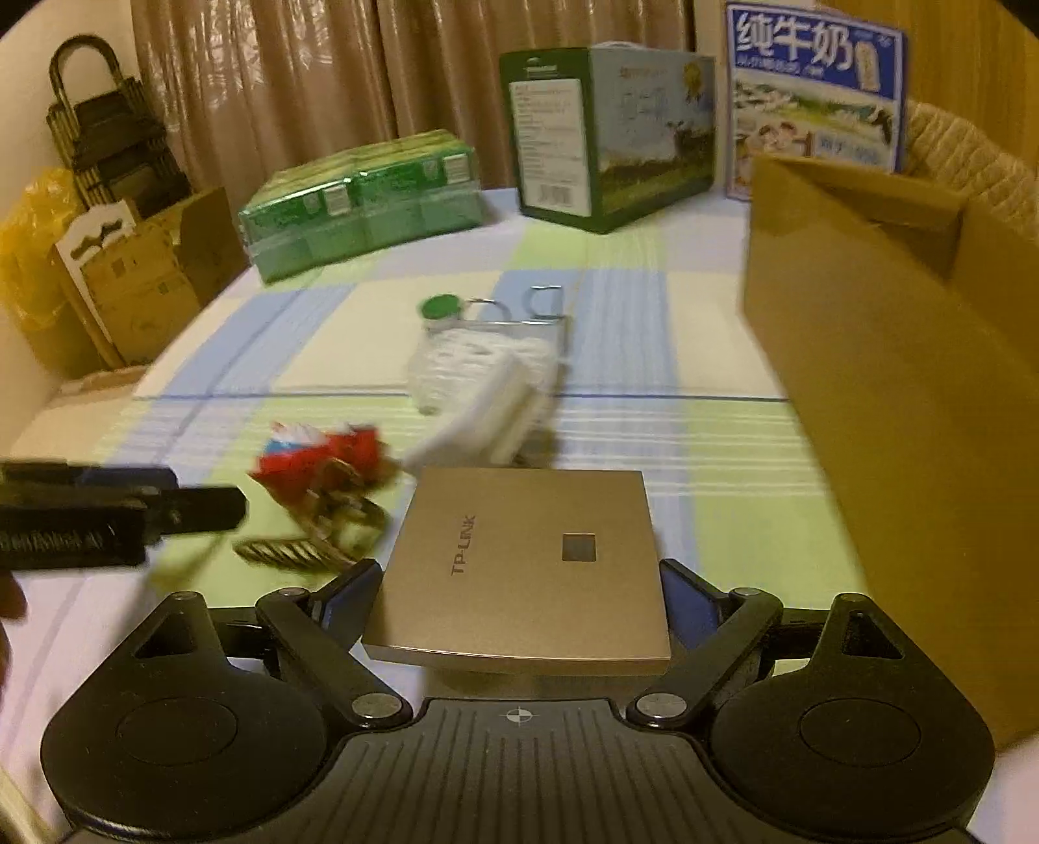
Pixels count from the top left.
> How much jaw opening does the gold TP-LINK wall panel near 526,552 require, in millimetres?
Around 77 millimetres.
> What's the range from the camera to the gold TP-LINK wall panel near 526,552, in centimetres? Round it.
Around 14 centimetres.
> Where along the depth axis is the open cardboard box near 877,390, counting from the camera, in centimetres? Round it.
Around 16 centimetres.
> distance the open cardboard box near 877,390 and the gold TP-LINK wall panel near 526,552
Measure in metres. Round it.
Around 0.16 metres.
